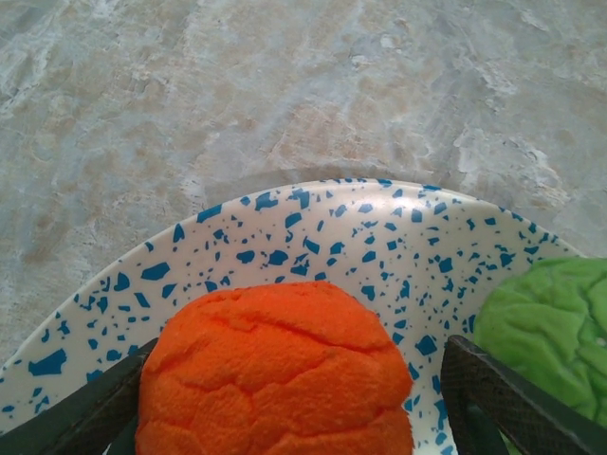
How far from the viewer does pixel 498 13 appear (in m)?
0.168

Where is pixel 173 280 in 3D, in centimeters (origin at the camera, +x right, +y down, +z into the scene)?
(-4.0, 1.6, 11.4)

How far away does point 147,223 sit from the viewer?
126mm

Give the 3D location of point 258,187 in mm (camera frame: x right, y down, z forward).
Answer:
(-16, -15, 134)

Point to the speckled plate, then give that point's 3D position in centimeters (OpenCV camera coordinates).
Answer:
(332, 223), at (1.0, -0.2, 12.5)

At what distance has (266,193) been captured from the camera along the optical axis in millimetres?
119

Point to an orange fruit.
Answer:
(275,374)

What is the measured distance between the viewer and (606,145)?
0.159m

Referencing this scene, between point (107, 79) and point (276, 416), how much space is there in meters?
0.133

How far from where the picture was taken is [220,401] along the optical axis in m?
0.063

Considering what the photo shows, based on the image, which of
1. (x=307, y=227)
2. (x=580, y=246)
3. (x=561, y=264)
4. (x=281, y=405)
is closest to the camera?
(x=281, y=405)

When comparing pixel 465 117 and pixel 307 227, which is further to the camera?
pixel 465 117

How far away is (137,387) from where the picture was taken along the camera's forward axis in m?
0.076

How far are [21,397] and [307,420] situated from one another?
8.9 cm

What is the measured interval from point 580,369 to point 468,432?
1.06 inches

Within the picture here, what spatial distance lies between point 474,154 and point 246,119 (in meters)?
0.092

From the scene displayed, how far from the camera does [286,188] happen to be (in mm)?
120

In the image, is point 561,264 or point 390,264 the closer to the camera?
point 561,264

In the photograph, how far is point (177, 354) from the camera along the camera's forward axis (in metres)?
0.068
